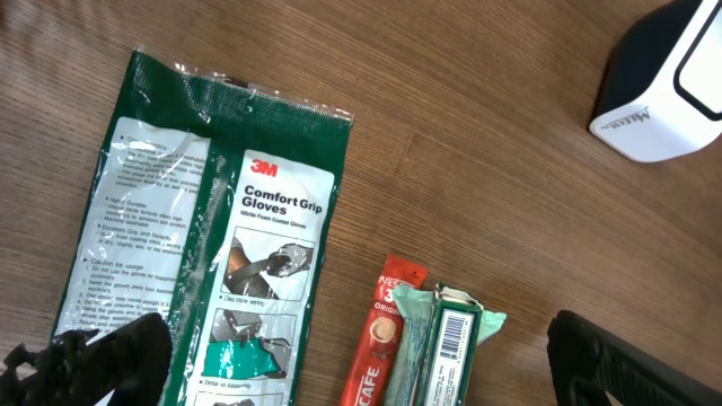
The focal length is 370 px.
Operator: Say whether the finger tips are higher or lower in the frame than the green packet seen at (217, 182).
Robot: lower
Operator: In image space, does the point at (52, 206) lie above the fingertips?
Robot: yes
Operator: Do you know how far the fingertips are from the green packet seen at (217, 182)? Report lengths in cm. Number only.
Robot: 15.4
